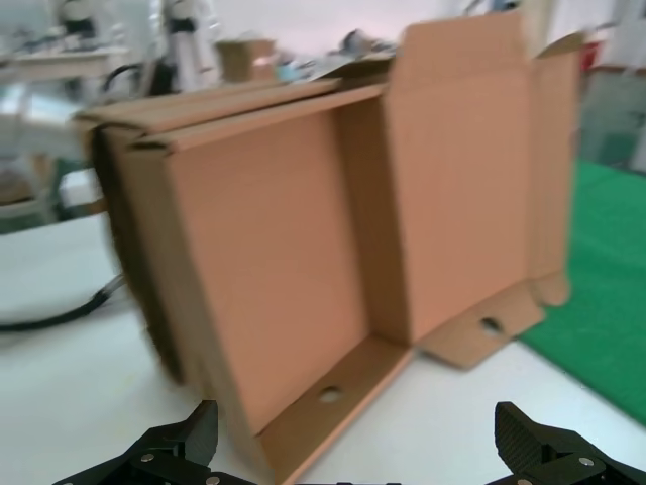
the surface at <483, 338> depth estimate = 39.9 cm
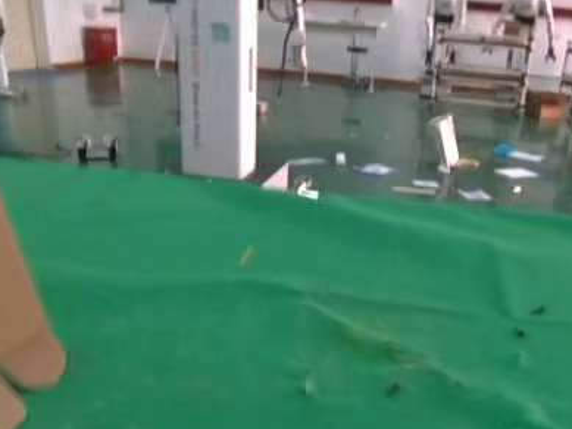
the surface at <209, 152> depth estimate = 257.4 cm
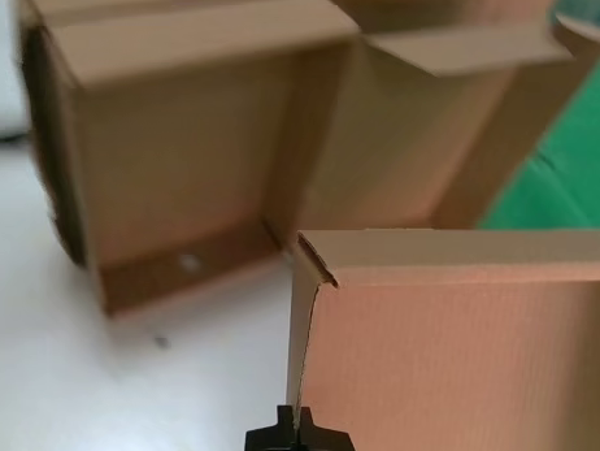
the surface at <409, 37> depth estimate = 32.5 cm
